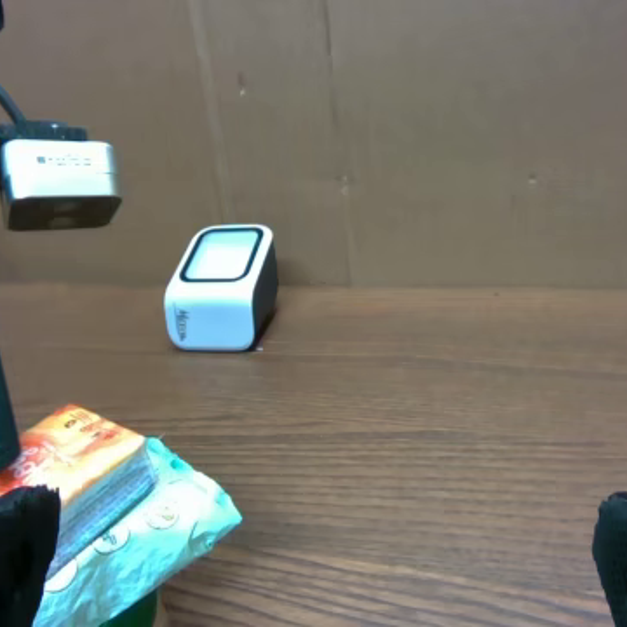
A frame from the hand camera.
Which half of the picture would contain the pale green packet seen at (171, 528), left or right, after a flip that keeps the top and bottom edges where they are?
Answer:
right
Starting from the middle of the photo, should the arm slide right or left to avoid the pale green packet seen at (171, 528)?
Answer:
right
